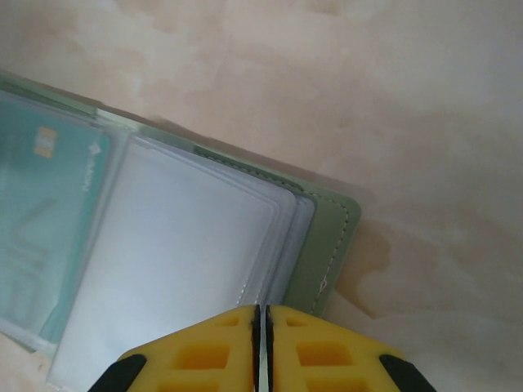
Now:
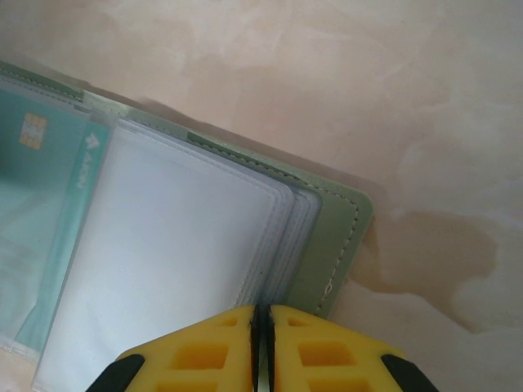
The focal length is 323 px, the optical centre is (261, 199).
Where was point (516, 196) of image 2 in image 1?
[405, 204]
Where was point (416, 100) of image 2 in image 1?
[327, 123]
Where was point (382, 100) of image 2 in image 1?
[301, 123]
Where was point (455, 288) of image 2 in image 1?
[359, 281]
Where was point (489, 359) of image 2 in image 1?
[386, 340]
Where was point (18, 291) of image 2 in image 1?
out of view
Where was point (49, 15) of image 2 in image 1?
[24, 39]
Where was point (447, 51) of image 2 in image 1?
[351, 83]
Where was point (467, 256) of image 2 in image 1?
[369, 254]
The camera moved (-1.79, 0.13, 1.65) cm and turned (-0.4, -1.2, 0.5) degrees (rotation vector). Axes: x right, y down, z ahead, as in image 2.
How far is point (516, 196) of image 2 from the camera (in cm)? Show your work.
Match in image 1: (405, 204)
Lens distortion: small
Corrected for the turn = (405, 204) rotated by (0.4, 1.2, -0.5) degrees = (413, 200)
Parallax in x = 413 - 516 = -103 px
Pixels from centre = 413 - 261 = 152 px
Depth = (focal length * move right - pixels from centre * move ahead) / parallax = (323 * (-1.79) - 152 * 1.65) / (-103) = (-578.17 - 250.8) / (-103) = -828.97 / (-103) = 8.0 cm
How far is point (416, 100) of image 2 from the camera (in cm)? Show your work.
Match in image 1: (327, 123)
Lens distortion: small
Corrected for the turn = (327, 123) rotated by (0.4, 1.2, -0.5) degrees = (334, 120)
Parallax in x = 334 - 416 = -82 px
Pixels from centre = 334 - 261 = 73 px
Depth = (focal length * move right - pixels from centre * move ahead) / parallax = (323 * (-1.79) - 73 * 1.65) / (-82) = (-578.17 - 120.45) / (-82) = -698.62 / (-82) = 8.5 cm
